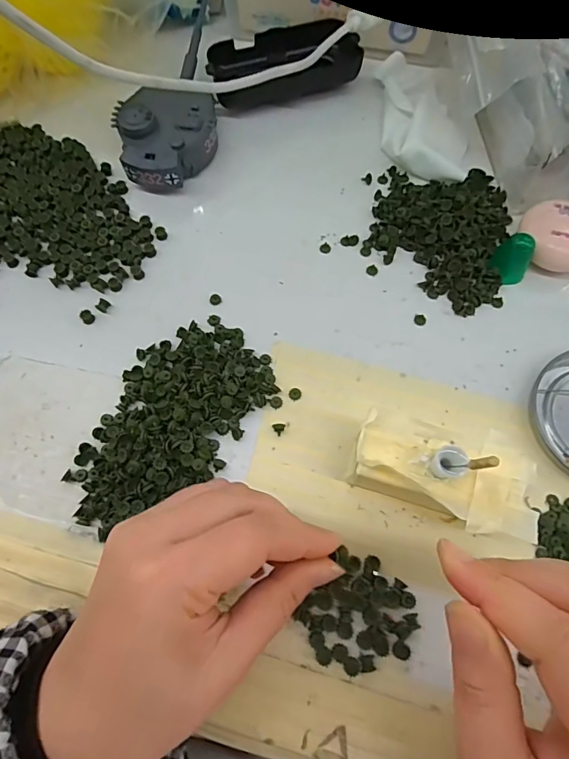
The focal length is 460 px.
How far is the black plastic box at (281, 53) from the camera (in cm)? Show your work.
Endpoints: (207, 74), (359, 35)
True size ≈ 11.9 cm
Size in pixels = √((359 − 207)² + (74 − 35)²) = 157 px
Distance = focal length × true size ÷ size in pixels = 460 × 11.9 ÷ 157 = 34.9 cm
